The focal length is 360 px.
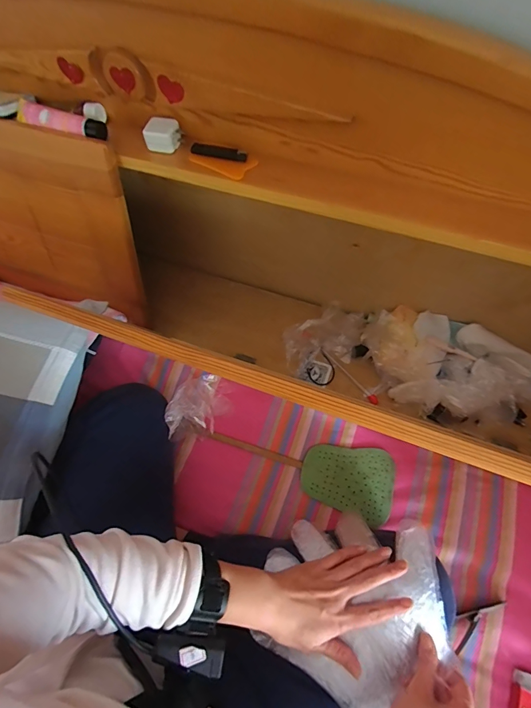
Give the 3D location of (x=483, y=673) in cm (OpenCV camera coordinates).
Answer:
(30.0, 44.1, 49.2)

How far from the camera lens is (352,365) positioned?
0.70 metres

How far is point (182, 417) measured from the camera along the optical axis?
62.5 centimetres

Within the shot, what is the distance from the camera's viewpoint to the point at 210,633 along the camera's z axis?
36.9 cm

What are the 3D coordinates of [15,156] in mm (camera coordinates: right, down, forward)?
(-396, -314, 565)

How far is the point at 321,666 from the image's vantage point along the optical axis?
1.348ft

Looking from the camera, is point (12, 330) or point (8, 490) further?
point (12, 330)

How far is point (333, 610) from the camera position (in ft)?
1.35

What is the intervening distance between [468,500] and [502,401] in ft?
0.58

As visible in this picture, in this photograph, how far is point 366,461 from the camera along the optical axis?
615mm

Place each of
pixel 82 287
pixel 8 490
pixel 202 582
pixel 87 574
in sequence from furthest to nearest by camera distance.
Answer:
pixel 82 287 > pixel 8 490 > pixel 202 582 > pixel 87 574

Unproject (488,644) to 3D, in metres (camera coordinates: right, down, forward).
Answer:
(0.314, 0.410, 0.502)

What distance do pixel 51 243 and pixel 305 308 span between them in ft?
1.67

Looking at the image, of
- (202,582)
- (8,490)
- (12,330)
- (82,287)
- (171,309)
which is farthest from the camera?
(171,309)

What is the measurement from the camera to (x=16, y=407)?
1.618 ft

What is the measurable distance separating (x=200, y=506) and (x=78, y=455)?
0.711ft

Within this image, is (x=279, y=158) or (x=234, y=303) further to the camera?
(x=234, y=303)

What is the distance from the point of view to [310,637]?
397 millimetres

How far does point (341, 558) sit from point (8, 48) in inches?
35.85

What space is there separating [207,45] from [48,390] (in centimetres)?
50.4

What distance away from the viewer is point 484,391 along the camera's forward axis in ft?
1.94

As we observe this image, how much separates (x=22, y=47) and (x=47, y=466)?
68.1cm

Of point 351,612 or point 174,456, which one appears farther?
point 174,456
